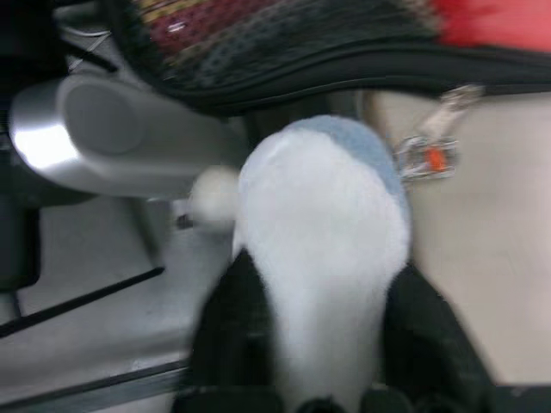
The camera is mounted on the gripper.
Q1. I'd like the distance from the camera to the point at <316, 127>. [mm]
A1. 78 mm

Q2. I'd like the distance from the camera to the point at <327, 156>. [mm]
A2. 74 mm

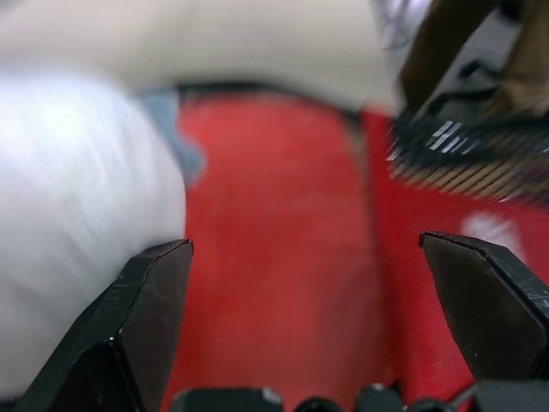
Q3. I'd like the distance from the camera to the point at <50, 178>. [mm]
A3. 71 mm

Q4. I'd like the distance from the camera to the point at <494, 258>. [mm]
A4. 73 mm

